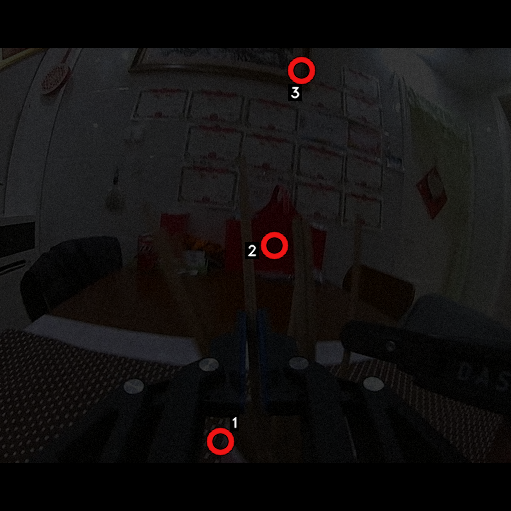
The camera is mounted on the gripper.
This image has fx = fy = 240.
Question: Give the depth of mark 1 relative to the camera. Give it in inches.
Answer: ~7.4 in.

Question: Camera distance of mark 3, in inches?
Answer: ~39.5 in.

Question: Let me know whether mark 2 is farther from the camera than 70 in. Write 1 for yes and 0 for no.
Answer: 0

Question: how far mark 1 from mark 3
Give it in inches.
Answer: ~57.7 in.

